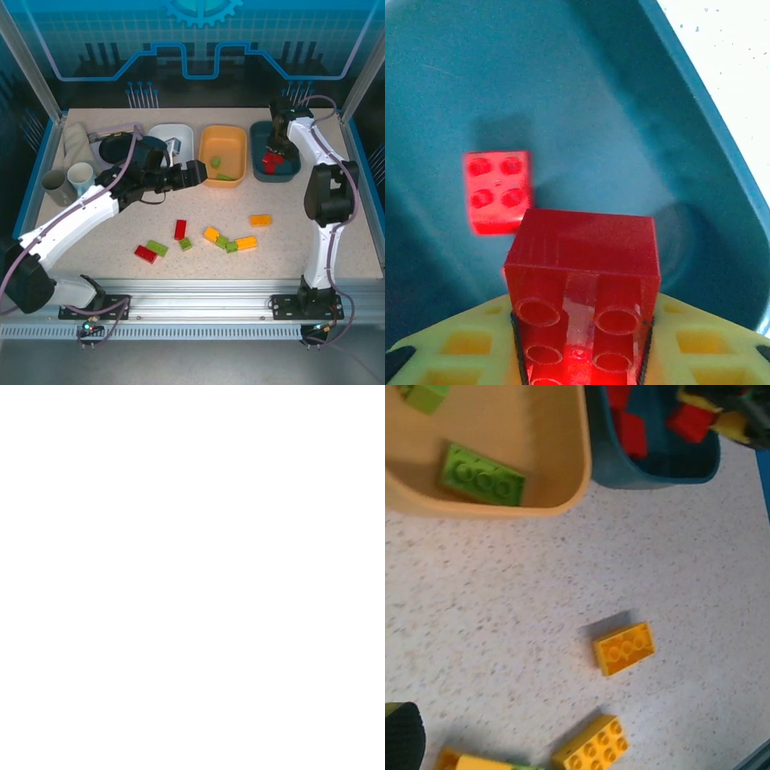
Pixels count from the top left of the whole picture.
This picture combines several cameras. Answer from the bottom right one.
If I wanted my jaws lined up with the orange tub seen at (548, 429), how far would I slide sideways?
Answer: 52 mm left
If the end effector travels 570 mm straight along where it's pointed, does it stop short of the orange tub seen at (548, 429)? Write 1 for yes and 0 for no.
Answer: 0
